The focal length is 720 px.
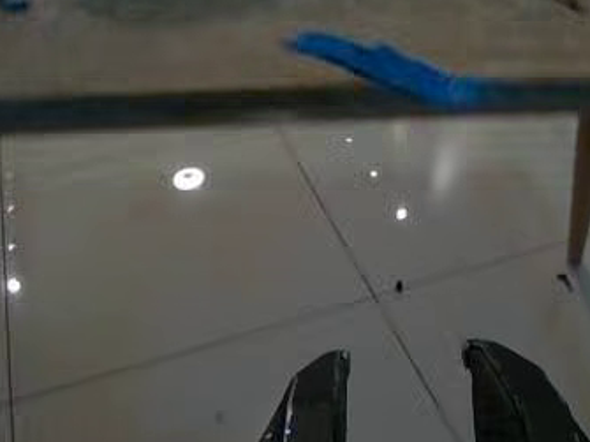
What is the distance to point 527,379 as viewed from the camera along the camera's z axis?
0.297 ft

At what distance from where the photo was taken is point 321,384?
0.09 m

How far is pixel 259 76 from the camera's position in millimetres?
276

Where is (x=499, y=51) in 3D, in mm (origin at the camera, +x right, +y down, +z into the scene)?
(79, -66, 278)

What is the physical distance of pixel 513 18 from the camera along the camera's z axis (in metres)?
0.30

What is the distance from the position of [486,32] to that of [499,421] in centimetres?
23.0

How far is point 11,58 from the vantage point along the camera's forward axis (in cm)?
29.3

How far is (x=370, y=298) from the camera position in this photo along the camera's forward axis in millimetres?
1230

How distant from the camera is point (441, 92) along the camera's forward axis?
272 millimetres

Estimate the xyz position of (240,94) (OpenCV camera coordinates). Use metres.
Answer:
(-0.021, -0.047, 0.276)

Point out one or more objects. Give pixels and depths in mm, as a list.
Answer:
- blue tape [379, 67]: 276 mm

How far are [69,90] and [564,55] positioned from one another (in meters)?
0.19

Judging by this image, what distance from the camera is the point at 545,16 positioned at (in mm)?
296
